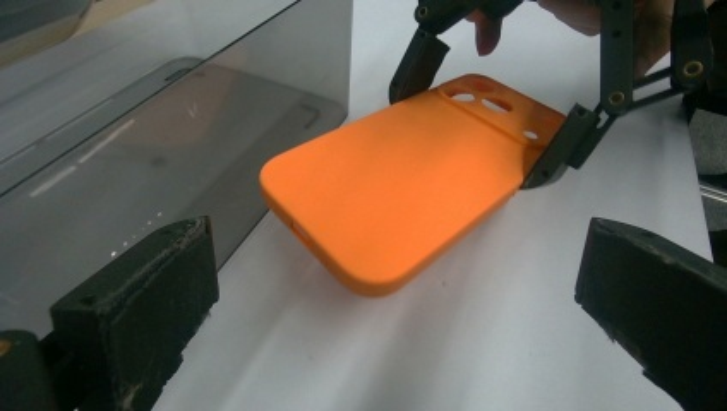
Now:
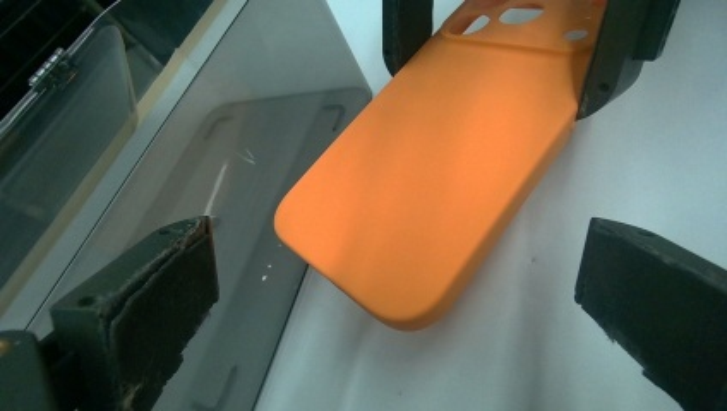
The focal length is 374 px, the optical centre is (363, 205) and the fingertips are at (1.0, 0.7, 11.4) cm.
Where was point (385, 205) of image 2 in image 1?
[368, 193]
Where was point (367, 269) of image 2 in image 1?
[347, 236]
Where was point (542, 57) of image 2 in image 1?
[506, 139]
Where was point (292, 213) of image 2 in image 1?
[283, 170]
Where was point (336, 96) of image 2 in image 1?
[315, 101]
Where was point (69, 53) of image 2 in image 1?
out of view
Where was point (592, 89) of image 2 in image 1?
[537, 172]
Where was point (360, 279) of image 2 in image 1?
[339, 242]
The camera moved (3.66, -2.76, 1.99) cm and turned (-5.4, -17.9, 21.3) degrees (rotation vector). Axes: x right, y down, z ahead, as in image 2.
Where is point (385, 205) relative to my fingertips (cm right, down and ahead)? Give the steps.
Same point in image 1: (368, 193)
Lens distortion: small
Corrected for the turn = (368, 193) rotated by (5.4, 17.9, -21.3) degrees = (475, 133)
Parallax in x = 475 - 385 = 90 px
Pixels from centre = 475 - 363 = 112 px
Depth = (focal length * move right - pixels from centre * move ahead) / parallax = (374 * 3.66 - 112 * 1.99) / 90 = (1368.84 - 222.88) / 90 = 1145.96 / 90 = 12.7 cm
Right of the camera = (x - centre x) * depth / focal length = (385 - 363) * 12.7 / 374 = 0.7 cm
Down from the camera = (y - centre y) * depth / focal length = (205 - 205) * 12.7 / 374 = 0.0 cm
From the fingertips = (right, down, depth) - fingertips = (0.7, 0.0, 12.7) - (1.0, 0.7, 11.4) = (-0.3, -0.7, 1.3) cm
Between the fingers? no
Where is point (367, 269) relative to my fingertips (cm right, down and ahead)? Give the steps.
Same point in image 1: (347, 236)
Lens distortion: small
Corrected for the turn = (347, 236) rotated by (5.4, 17.9, -21.3) degrees = (470, 183)
Parallax in x = 470 - 367 = 103 px
Pixels from centre = 470 - 363 = 107 px
Depth = (focal length * move right - pixels from centre * move ahead) / parallax = (374 * 3.66 - 107 * 1.99) / 103 = (1368.84 - 212.93) / 103 = 1155.91 / 103 = 11.2 cm
Right of the camera = (x - centre x) * depth / focal length = (367 - 363) * 11.2 / 374 = 0.1 cm
Down from the camera = (y - centre y) * depth / focal length = (269 - 205) * 11.2 / 374 = 1.9 cm
From the fingertips = (right, down, depth) - fingertips = (0.1, 1.9, 11.2) - (1.0, 0.7, 11.4) = (-0.9, 1.2, -0.2) cm
Between the fingers? maybe
